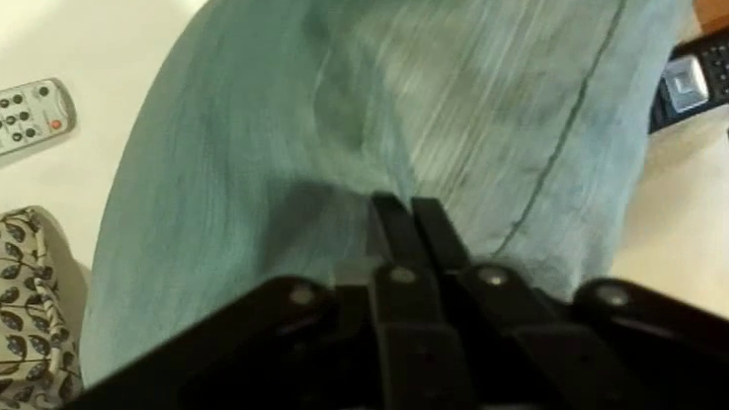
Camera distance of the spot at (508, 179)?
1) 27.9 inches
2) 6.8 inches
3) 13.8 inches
2
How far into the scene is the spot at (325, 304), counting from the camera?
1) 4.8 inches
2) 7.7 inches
1
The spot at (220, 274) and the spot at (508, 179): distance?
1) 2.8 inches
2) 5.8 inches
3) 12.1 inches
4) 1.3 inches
1
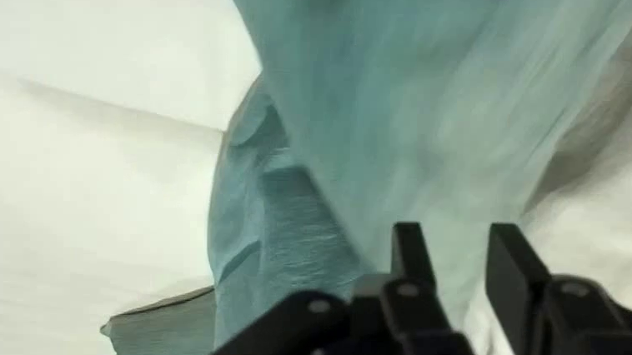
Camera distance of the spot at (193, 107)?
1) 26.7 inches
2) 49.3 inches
1
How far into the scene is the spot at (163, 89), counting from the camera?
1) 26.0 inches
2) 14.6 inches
1
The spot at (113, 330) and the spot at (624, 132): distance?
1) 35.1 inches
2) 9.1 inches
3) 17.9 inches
1
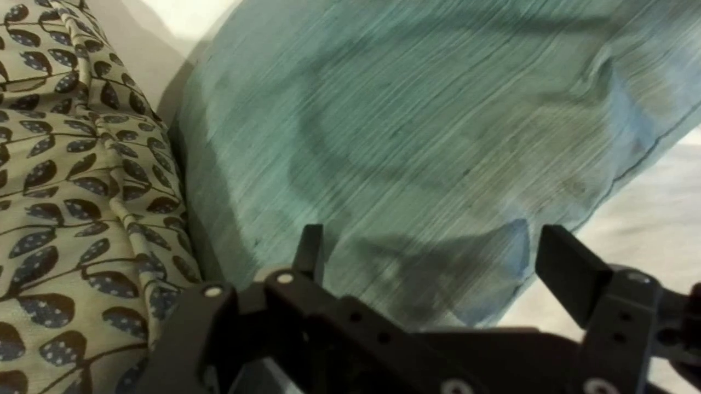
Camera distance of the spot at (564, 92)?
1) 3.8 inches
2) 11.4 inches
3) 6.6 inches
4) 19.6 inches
3
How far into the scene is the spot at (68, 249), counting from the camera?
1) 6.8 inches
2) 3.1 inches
1
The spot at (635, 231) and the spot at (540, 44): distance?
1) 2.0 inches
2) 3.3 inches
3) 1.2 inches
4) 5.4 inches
4
